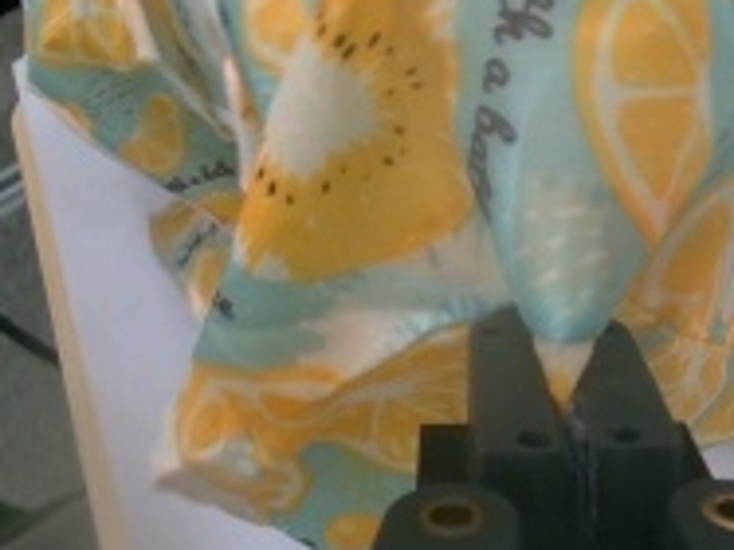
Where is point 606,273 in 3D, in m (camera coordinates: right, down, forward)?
(0.032, 0.000, 0.112)

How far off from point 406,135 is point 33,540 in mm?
470

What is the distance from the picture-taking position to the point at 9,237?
1.424 meters

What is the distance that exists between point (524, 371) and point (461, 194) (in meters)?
0.035

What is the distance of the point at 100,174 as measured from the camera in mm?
457

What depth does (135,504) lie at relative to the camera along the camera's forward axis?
0.367m

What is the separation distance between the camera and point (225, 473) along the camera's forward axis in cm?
17.3

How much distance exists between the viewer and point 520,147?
4.40 inches

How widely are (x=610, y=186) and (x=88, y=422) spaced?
13.18 inches

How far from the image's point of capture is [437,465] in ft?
0.297

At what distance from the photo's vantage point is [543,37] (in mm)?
107

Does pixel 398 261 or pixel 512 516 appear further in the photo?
pixel 398 261

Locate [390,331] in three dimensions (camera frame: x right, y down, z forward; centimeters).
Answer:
(0.4, 1.0, 14.3)

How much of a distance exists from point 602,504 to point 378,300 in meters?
0.067

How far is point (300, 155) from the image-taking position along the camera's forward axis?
0.404ft

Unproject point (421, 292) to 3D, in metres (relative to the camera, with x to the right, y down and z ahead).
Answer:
(0.009, 0.003, 0.138)

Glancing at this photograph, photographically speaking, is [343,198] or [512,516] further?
[343,198]

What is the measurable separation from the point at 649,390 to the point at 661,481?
1.4cm

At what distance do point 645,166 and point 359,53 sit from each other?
4.1 cm

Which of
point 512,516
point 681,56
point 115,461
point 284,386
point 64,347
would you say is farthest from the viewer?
point 64,347

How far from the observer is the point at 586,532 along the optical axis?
80mm

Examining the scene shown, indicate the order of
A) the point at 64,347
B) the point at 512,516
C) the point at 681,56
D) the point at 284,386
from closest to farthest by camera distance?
the point at 512,516 → the point at 681,56 → the point at 284,386 → the point at 64,347

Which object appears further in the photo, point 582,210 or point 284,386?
point 284,386
